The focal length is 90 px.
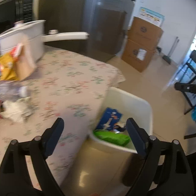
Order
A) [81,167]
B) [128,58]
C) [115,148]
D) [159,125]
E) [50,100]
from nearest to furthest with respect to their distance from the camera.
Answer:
[50,100] → [115,148] → [81,167] → [159,125] → [128,58]

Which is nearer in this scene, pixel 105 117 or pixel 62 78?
pixel 62 78

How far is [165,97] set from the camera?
0.851m

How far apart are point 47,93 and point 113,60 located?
965mm

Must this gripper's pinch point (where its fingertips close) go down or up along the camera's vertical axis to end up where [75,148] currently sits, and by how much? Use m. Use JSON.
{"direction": "down", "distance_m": 0.078}

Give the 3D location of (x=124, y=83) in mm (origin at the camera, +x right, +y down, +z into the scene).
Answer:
(242, -129, 817)

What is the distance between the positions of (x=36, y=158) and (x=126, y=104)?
0.405 m

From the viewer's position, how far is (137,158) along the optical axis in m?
0.428

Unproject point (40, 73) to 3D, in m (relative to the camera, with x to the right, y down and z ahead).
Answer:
(-0.210, -0.087, 0.283)

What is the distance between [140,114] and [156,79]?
922mm

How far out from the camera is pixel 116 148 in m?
0.233

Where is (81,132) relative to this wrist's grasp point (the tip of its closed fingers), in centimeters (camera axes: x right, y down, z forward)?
(-3.2, 4.7, 6.6)

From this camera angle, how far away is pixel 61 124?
0.323 feet

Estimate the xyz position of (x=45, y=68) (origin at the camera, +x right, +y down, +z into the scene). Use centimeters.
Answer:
(-20.0, -11.2, 30.5)

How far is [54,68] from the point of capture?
0.313m

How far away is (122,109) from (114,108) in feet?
0.123

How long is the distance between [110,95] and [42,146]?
1.154ft

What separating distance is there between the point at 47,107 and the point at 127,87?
0.711 m

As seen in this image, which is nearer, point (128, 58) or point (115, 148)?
point (115, 148)

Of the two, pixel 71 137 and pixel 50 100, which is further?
pixel 50 100

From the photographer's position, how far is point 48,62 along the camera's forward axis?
332 mm

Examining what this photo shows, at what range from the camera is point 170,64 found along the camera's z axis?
5.684 feet

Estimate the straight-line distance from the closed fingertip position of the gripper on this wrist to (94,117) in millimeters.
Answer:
103

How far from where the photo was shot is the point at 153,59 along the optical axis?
149.2 cm

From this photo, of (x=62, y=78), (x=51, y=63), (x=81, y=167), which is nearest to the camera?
(x=62, y=78)

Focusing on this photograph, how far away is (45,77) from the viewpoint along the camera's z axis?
0.911ft

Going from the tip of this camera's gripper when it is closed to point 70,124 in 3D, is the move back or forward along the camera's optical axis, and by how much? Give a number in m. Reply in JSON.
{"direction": "forward", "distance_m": 0.070}
